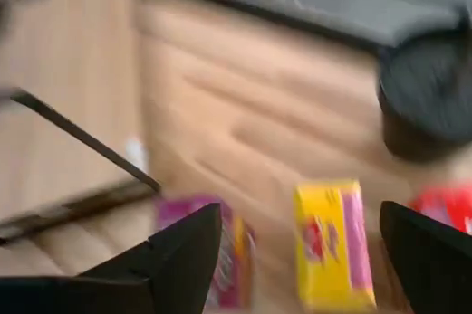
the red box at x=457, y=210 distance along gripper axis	5.1 centimeters
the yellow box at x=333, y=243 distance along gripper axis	3.9 centimeters
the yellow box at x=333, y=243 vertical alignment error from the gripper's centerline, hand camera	Down: 4.2 centimeters
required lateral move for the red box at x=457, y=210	Right
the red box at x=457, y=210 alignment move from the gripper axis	Right: 9.1 centimeters, down: 2.7 centimeters
